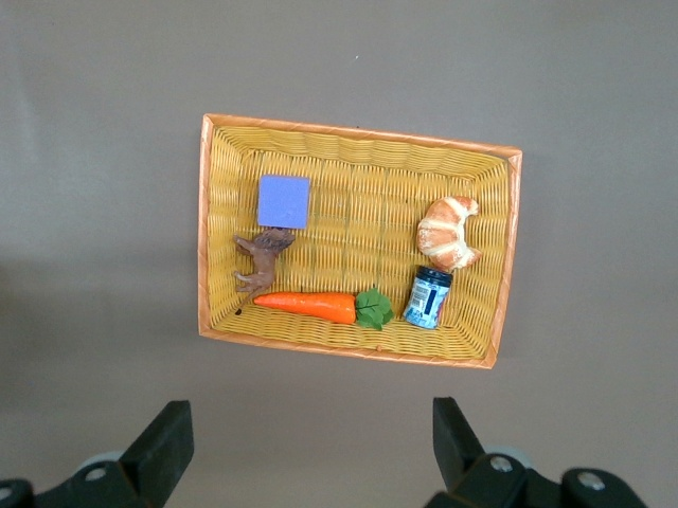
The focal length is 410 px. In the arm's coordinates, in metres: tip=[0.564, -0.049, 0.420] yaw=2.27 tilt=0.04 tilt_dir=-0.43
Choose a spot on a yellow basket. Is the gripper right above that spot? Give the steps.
Yellow basket: at (212, 234)
Spot straight below the gripper: (341, 259)
Offset right in the image ≈ -0.160 m
Offset up in the image ≈ 0.041 m
Image right, in the arm's axes = (cos(yaw), sin(yaw)) = (cos(2.27), sin(2.27)) = (-0.644, 0.765)
Image up, in the arm's axes = (-sin(yaw), cos(yaw)) = (-0.765, -0.644)
Move = offset right × image right + offset up × image up = -0.160 × (-0.644, 0.765) + 0.041 × (-0.765, -0.644) = (0.072, -0.149) m
Goal = tip + move = (0.564, -0.049) + (0.072, -0.149) = (0.636, -0.198) m
Distance to move = √(0.072² + (-0.149)²) = 0.165 m
Lined up (within 0.02 m)? 0.165 ≥ 0.02, so no
